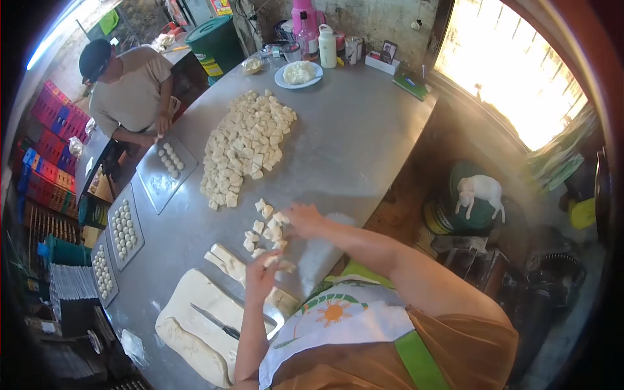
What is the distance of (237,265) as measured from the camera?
63.7 centimetres

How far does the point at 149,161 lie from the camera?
84.2 cm

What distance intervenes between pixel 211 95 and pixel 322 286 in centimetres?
108.6

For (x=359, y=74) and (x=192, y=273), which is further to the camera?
(x=359, y=74)

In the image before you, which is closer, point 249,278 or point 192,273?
point 249,278

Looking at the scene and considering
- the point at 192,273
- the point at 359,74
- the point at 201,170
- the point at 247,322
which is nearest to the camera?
the point at 247,322

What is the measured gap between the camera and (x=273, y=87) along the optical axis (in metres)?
0.918

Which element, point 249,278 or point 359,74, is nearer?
point 249,278

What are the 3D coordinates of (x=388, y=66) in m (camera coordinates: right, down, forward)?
(0.459, -0.729, 0.865)

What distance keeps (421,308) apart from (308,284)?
0.447 meters

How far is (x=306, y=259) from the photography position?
25.59 inches

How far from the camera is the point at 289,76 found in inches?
34.97

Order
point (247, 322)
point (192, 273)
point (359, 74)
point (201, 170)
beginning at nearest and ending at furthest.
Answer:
point (247, 322) < point (192, 273) < point (201, 170) < point (359, 74)

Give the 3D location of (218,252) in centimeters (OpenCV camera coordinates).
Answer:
(-31.3, 19.4, 65.0)

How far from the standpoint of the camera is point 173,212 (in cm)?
76.3

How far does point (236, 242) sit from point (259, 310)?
34.8cm

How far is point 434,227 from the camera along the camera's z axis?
3.942 feet

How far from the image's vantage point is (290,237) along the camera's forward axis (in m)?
0.672

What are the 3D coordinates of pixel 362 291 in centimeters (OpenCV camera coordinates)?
(11.7, 19.2, 37.0)

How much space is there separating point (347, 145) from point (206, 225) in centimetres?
66.5

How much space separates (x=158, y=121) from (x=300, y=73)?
0.800m

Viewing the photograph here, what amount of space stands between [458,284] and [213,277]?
73.9 centimetres

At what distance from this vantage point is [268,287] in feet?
1.367
